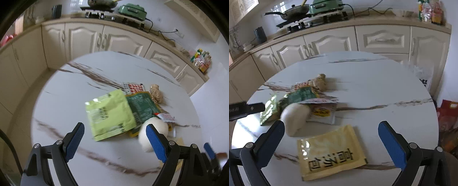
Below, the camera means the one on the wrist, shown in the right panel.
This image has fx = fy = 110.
farther from camera: the spot at x=275, y=97 or the yellow sachet at x=331, y=152? Answer in a sentence. -> Of the pair the spot at x=275, y=97 and the yellow sachet at x=331, y=152, the one farther out is the spot at x=275, y=97.
The spot at x=275, y=24 vs the spot at x=289, y=69, which is nearer the lens? Answer in a sentence. -> Looking at the spot at x=275, y=24 and the spot at x=289, y=69, what sits nearer the lens is the spot at x=289, y=69.
how far is the yellow sachet at x=331, y=152 from the spot at x=368, y=1 in real life
Answer in a sentence. -> Between the spot at x=368, y=1 and the yellow sachet at x=331, y=152, the distance is 1.319 m.
